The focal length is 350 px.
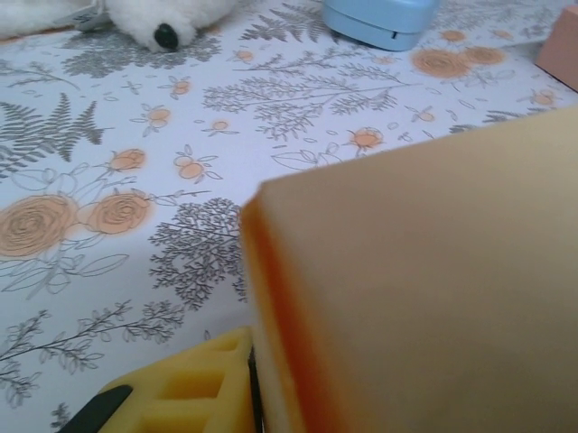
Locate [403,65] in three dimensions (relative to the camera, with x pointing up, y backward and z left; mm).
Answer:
(118, -272, -86)

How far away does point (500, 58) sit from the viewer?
0.921ft

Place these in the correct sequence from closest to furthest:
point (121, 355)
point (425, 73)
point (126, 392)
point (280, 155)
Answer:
point (126, 392) < point (121, 355) < point (280, 155) < point (425, 73)

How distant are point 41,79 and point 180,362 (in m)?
0.27

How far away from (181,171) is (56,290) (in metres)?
0.08

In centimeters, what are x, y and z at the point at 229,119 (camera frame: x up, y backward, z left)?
(6.2, -22.4, 4.0)

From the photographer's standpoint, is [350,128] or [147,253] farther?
[350,128]

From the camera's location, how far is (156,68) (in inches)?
10.45

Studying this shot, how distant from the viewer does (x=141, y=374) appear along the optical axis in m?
0.07

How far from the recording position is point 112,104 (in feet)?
0.77

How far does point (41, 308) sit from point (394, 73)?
26.1 centimetres

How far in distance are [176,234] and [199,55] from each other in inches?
7.05

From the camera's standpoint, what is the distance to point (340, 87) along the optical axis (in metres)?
0.25

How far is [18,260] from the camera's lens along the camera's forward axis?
0.511 feet

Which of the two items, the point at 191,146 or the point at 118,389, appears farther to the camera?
the point at 191,146

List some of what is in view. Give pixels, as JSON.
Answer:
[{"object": "box", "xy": [424, 271]}]

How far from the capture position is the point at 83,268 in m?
0.15

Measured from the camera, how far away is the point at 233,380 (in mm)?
66
